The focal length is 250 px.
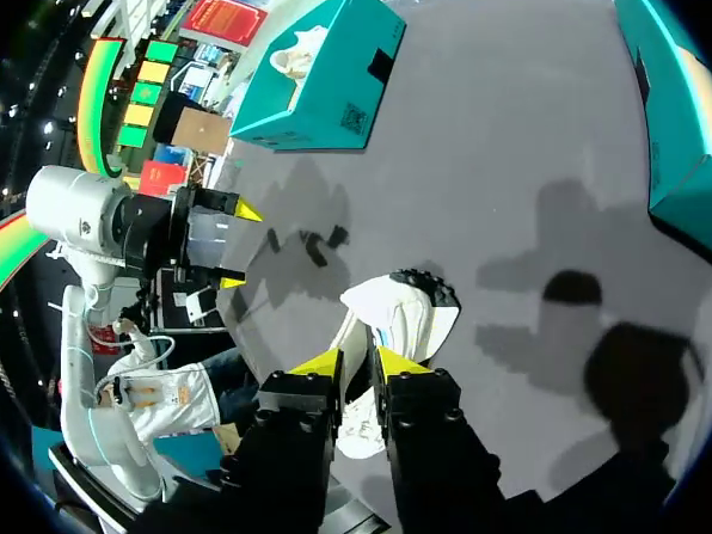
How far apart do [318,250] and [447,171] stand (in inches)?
10.16

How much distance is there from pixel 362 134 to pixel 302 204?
0.642 ft

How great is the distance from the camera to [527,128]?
199mm

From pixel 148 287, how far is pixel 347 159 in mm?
2363

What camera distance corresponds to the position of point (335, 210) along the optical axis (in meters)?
0.417

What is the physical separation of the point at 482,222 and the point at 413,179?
110 mm

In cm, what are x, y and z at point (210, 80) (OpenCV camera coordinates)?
(-371.6, -466.4, 431.4)

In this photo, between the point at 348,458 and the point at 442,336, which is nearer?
the point at 442,336

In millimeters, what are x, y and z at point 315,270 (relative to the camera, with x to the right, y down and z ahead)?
(-71, 6, 447)

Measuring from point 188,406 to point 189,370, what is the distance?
211 mm

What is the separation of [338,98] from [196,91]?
683.9 cm

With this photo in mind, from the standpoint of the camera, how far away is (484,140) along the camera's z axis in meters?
0.238

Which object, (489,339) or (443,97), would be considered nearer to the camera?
(489,339)

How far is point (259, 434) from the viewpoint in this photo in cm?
6.0

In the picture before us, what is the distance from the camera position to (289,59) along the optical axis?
39.0 cm

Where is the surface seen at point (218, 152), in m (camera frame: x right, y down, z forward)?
(-2.552, -2.083, 3.821)

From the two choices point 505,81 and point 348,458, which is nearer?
point 505,81

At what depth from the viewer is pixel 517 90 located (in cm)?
19.8

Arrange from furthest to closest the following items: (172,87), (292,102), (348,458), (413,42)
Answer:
(172,87)
(292,102)
(348,458)
(413,42)

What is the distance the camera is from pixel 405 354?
22.4 centimetres

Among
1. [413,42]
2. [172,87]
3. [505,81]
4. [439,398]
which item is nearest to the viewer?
[439,398]

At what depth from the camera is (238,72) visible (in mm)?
3921

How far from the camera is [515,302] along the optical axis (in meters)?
0.216
